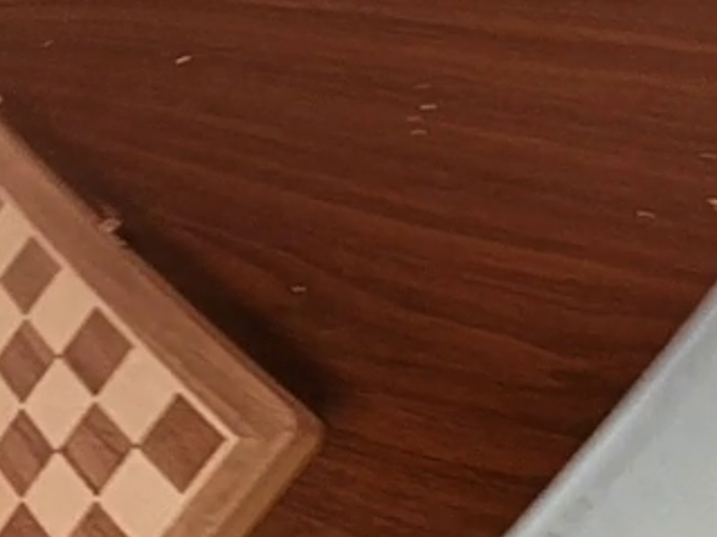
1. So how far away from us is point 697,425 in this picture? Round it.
Point 697,425 sits about 10in away.
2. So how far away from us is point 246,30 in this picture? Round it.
Point 246,30 sits about 15in away.
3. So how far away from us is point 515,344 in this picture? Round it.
Point 515,344 sits about 12in away.
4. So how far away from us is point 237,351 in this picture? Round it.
Point 237,351 sits about 12in away.
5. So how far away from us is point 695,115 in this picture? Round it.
Point 695,115 sits about 12in away.
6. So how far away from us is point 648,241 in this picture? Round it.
Point 648,241 sits about 12in away.
